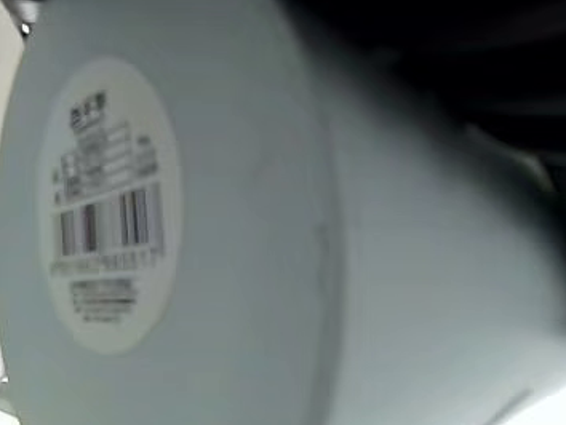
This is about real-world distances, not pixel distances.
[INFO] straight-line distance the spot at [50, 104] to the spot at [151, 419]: 0.053 metres
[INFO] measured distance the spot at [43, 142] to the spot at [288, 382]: 0.059 metres
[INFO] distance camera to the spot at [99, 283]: 0.073 metres
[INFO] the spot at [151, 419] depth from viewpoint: 0.066 metres
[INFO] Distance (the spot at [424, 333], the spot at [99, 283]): 0.047 metres
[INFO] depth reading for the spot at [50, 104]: 0.081 metres
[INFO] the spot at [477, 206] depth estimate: 0.070 metres
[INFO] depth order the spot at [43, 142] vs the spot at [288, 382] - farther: the spot at [43, 142]
